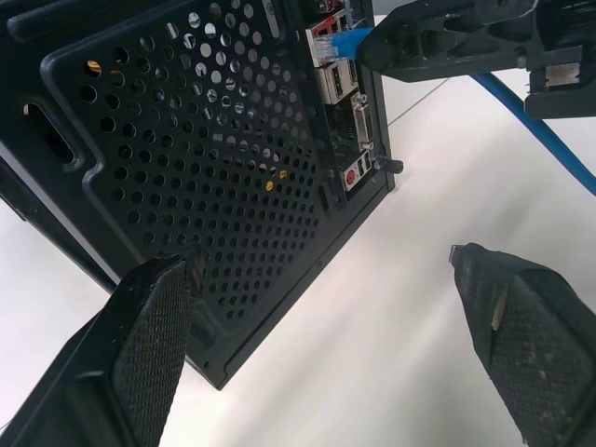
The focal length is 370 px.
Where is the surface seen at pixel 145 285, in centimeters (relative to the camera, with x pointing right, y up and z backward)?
(-3.0, -1.2, -7.2)

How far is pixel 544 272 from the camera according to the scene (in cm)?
7.2

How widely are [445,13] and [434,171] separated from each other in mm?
178

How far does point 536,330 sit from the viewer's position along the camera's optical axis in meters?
0.07

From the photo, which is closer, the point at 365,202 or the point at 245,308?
the point at 245,308

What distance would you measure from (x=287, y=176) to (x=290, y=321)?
8.7cm

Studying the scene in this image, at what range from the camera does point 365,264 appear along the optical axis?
0.24 metres

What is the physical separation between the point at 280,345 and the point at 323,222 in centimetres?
7.8

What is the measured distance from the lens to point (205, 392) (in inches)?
7.73

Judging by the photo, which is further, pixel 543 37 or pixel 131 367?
pixel 543 37

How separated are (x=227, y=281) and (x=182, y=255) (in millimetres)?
89

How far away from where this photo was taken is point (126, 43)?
0.12 m

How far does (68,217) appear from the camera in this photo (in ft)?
0.38

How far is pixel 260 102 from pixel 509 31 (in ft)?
0.32

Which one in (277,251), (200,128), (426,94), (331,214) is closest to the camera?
(200,128)

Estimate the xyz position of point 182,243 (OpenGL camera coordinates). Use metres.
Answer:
(-0.048, -0.008, -0.152)

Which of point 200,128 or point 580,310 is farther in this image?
point 200,128

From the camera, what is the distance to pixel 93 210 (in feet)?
0.40

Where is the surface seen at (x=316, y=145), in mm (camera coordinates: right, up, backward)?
(10, 44, -203)

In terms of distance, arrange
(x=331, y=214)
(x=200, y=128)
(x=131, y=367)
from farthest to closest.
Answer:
(x=331, y=214), (x=200, y=128), (x=131, y=367)

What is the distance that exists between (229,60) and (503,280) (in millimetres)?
128

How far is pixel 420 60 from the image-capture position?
0.441 feet

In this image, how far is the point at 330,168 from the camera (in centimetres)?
22.0
